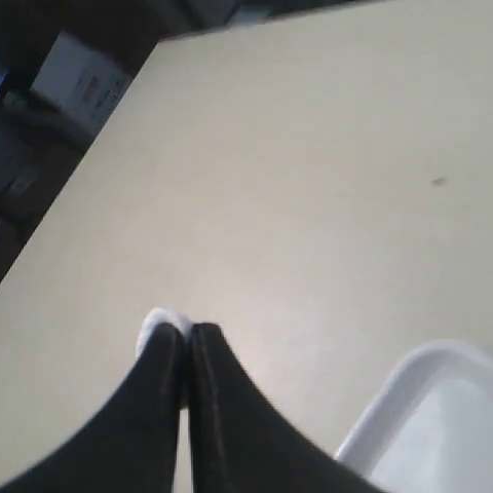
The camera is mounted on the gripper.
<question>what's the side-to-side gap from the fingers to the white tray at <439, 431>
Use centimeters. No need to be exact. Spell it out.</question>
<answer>right fourteen centimetres</answer>
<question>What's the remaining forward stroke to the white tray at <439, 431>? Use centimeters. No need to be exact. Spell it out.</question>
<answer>twelve centimetres</answer>
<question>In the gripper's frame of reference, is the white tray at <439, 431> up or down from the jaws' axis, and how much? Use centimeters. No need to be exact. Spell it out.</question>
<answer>down thirteen centimetres</answer>
